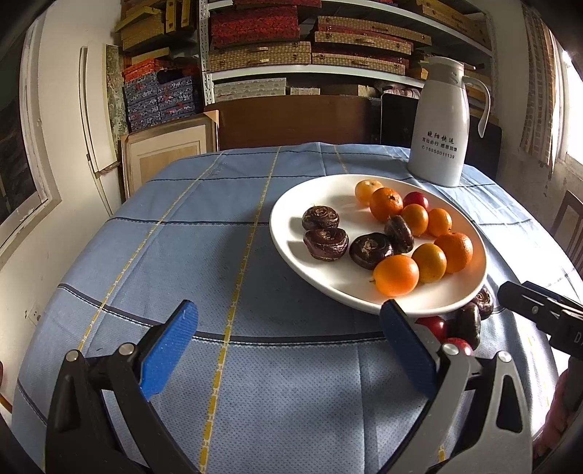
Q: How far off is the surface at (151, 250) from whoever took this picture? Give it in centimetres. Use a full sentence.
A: Relative to the camera, the surface at (151, 250) sits at a depth of 25.4 cm.
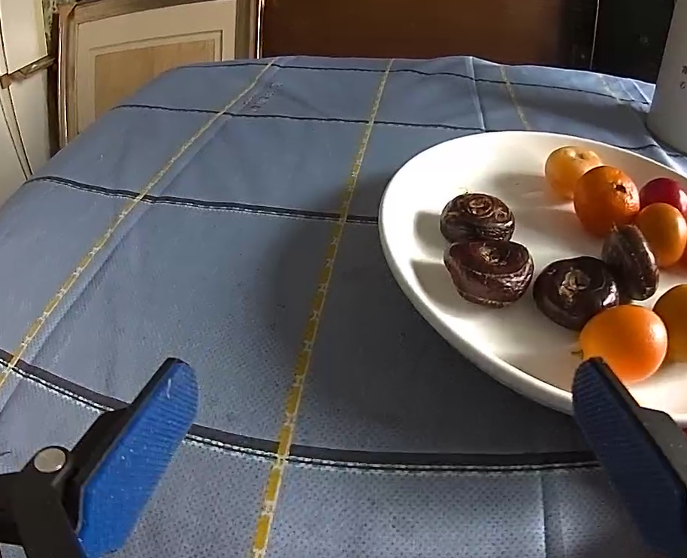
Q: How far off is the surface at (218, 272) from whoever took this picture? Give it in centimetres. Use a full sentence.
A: Relative to the camera, the surface at (218, 272) sits at a depth of 26.1 cm.
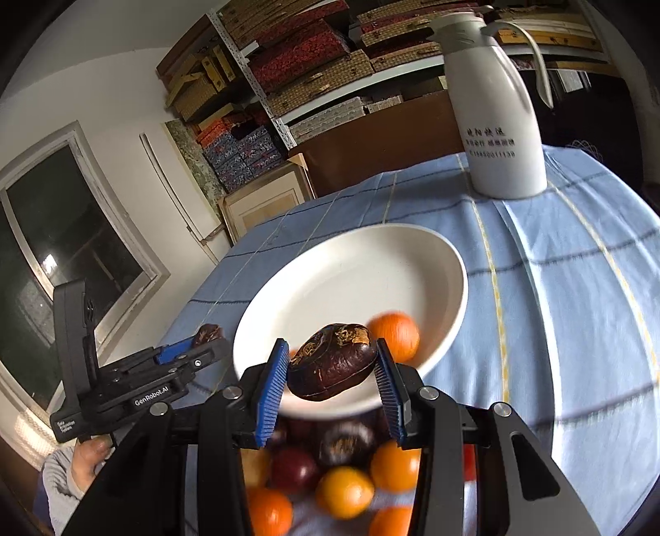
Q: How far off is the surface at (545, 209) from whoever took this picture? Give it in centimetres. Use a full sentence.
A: Relative to the camera, the surface at (545, 209) sits at a depth of 24.7 cm.
